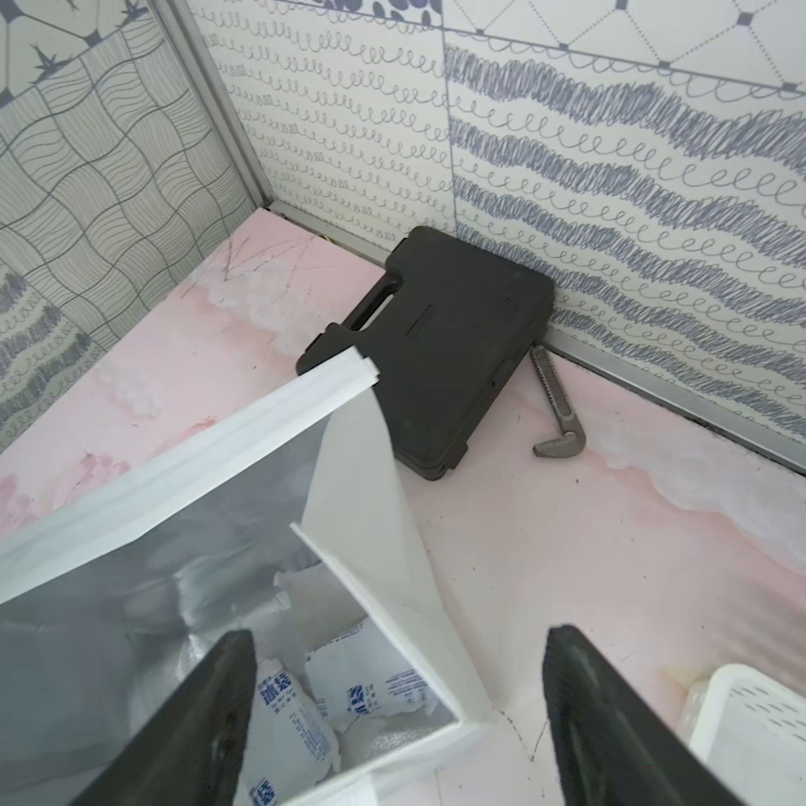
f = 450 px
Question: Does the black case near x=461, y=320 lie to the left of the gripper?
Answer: nope

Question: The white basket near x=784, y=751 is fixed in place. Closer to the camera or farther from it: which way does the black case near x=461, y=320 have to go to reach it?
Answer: closer

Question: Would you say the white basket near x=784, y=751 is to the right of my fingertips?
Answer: yep

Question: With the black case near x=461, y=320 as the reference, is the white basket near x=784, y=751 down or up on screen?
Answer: down

